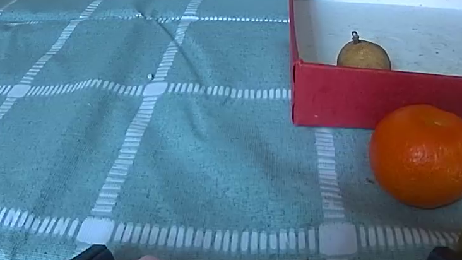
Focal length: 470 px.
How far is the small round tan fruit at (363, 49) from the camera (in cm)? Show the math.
Actual size: about 2.3 cm
Edge pixels: (341, 48), (385, 51)
Size in pixels = sqrt((385 - 341)^2 + (51 - 48)^2) = 44 px
Depth = focal length * actual size / size in pixels = 470 * 2.3 / 44 = 24.6 cm
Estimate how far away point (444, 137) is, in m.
0.170
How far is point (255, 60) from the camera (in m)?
0.284
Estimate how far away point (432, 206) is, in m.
0.177
